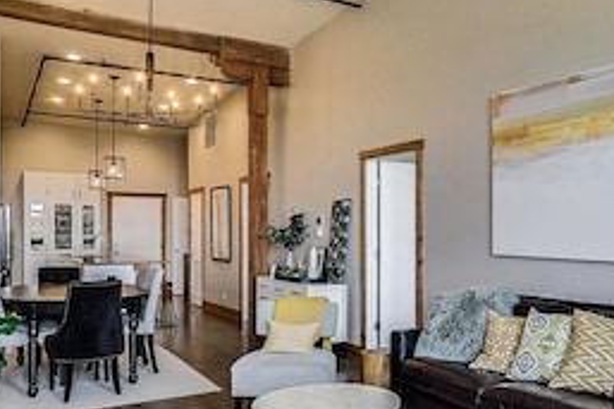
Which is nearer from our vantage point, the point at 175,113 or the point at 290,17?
the point at 290,17

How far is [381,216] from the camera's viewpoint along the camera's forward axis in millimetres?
6440

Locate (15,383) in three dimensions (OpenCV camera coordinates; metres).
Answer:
(-2.37, 1.52, 5.76)

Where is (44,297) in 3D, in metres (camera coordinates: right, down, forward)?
(-2.12, 0.80, 5.75)

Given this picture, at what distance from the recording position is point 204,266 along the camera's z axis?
11.5m

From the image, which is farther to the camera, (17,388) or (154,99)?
(154,99)

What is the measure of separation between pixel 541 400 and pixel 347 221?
3819mm

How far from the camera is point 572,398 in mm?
3012

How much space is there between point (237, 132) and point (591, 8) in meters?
6.57

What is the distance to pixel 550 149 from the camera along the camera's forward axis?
13.6ft

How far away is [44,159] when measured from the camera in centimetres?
1220

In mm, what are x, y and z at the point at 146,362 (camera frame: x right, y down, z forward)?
(-1497, 1558, 6525)

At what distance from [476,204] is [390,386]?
1540 millimetres

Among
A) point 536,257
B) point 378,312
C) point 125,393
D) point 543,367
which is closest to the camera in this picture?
point 543,367

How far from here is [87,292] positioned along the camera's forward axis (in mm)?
5102

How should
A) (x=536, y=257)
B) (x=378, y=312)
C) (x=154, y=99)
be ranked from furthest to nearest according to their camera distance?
(x=154, y=99)
(x=378, y=312)
(x=536, y=257)

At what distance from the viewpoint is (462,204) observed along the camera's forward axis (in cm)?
504

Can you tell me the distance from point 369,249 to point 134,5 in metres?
3.40

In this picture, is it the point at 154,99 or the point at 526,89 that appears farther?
the point at 154,99

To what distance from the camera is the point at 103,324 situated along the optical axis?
5.23 metres

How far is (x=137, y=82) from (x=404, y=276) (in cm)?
517

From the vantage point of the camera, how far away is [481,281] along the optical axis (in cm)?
480

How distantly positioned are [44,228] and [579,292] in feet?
32.3
